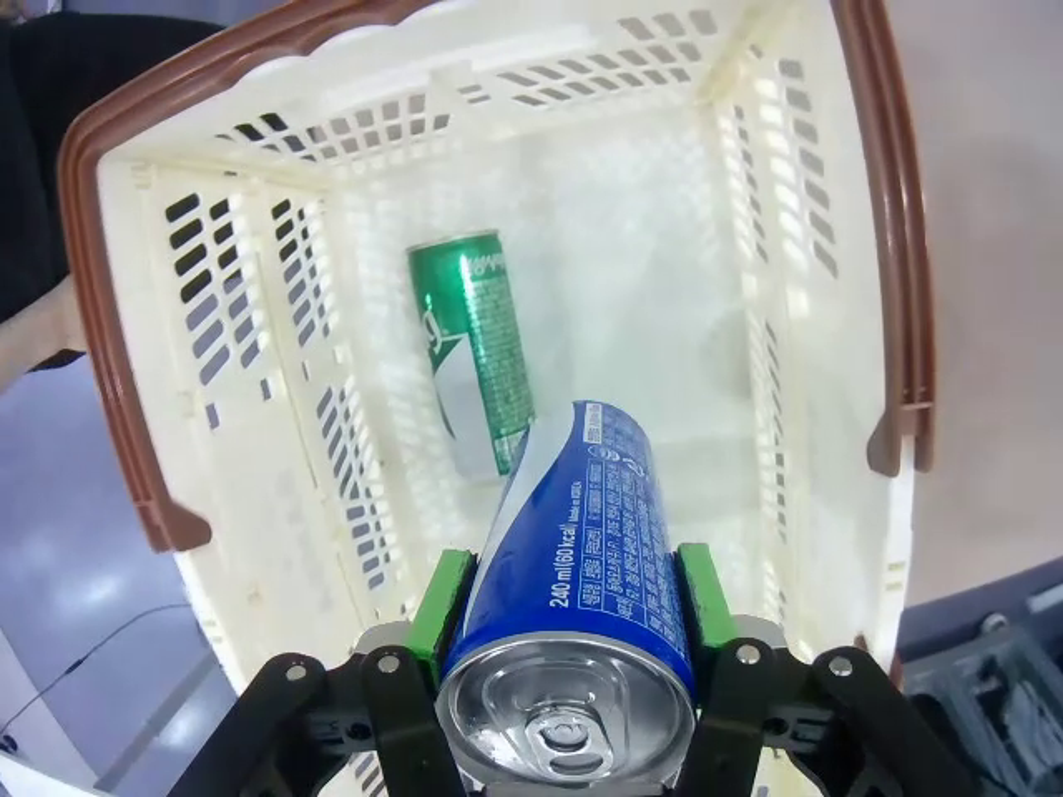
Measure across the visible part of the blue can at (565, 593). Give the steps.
Real size ~ 4.4 cm
Endpoints: (469, 593), (680, 593)
Apparent size = 680 - 469 = 211 px
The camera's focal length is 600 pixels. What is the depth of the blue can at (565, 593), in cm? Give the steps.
Distance = focal length * real size / apparent size = 600 * 4.4 / 211 = 12.5 cm
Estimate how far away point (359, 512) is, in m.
0.332
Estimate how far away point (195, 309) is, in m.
0.212
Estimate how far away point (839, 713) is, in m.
0.082
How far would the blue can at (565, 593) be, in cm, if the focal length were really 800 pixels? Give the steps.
Distance = focal length * real size / apparent size = 800 * 4.4 / 211 = 16.7 cm
